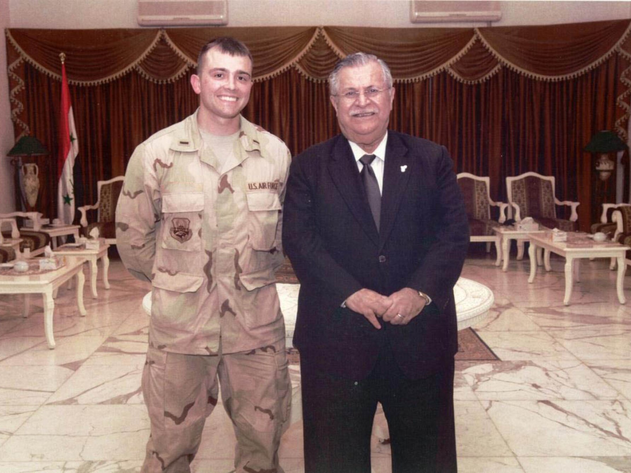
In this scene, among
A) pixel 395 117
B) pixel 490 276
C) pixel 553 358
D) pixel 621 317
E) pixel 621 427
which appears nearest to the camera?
pixel 621 427

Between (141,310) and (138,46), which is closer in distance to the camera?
(141,310)

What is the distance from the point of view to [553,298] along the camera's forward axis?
5.46 metres

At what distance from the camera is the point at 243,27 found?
25.0ft

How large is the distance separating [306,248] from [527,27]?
22.9 ft

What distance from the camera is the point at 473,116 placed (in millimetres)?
7956

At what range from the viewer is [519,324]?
15.1 ft

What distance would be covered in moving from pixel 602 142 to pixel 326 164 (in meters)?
6.47

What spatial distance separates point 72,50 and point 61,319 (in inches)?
159

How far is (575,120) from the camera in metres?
7.89

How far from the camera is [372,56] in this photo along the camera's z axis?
1706mm

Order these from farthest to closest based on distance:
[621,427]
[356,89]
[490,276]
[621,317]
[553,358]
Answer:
[490,276]
[621,317]
[553,358]
[621,427]
[356,89]

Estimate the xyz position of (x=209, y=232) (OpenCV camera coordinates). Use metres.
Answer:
(-0.32, -0.01, 1.93)

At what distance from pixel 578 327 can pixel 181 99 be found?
5.44 metres

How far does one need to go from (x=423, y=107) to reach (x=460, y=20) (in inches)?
44.4

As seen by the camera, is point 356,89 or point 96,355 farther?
point 96,355

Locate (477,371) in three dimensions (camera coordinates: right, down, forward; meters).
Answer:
(0.91, 0.76, 3.60)

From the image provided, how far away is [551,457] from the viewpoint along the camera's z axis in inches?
99.8

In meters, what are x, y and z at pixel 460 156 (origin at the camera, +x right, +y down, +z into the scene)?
(1.84, -1.01, 8.09)

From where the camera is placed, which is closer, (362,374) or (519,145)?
(362,374)

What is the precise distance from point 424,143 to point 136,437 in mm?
1834

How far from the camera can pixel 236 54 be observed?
185 cm

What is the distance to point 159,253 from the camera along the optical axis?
1973 mm
